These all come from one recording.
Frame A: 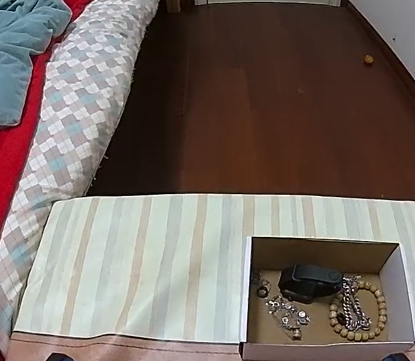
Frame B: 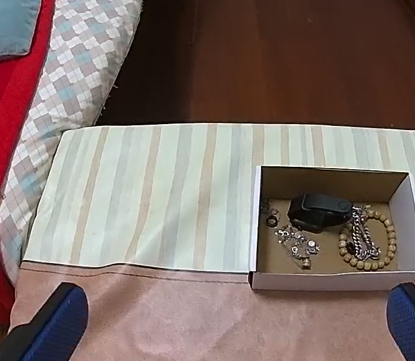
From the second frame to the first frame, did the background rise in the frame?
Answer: No.
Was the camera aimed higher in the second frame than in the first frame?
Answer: No.
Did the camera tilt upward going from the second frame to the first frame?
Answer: Yes.
